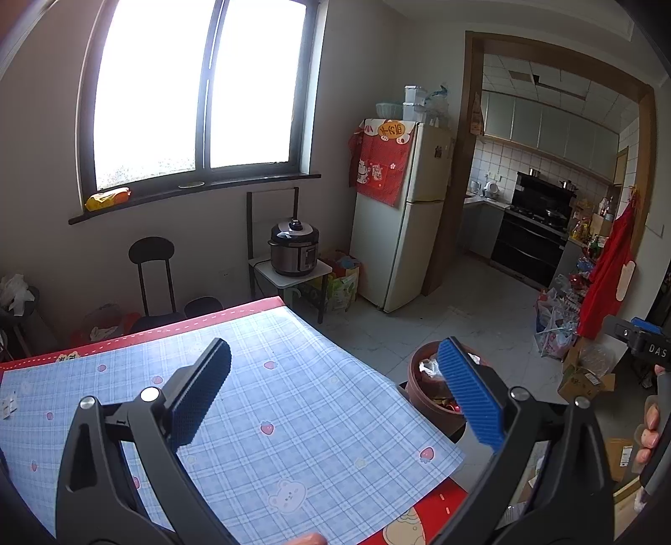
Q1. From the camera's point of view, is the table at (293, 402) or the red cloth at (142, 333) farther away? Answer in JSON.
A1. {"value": "red cloth"}

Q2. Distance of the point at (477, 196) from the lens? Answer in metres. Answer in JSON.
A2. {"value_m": 2.927}

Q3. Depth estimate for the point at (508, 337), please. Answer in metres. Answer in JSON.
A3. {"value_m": 1.735}

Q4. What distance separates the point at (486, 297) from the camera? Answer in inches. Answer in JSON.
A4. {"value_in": 89.7}

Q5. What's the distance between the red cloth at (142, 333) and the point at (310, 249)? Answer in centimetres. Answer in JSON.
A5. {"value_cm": 97.5}

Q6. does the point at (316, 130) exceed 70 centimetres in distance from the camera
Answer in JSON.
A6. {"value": true}

